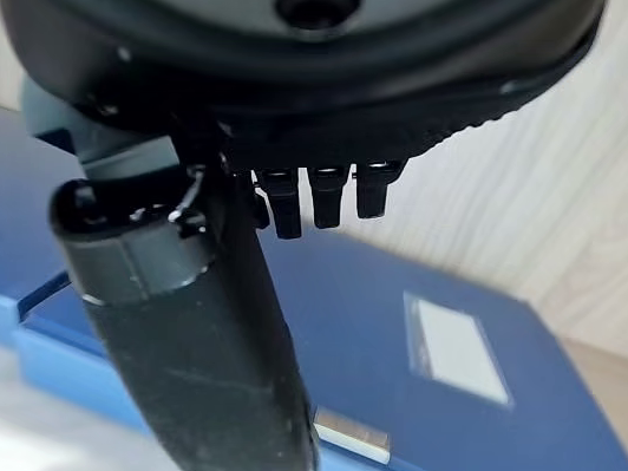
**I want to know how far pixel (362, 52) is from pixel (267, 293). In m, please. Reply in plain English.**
I'd say 0.044m.

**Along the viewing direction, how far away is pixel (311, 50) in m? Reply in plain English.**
Close to 0.048m.

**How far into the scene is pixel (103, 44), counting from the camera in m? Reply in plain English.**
Roughly 0.044m from the viewpoint.

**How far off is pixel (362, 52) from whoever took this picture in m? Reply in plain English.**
I'd say 0.048m.

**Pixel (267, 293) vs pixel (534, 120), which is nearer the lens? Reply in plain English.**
Pixel (267, 293).

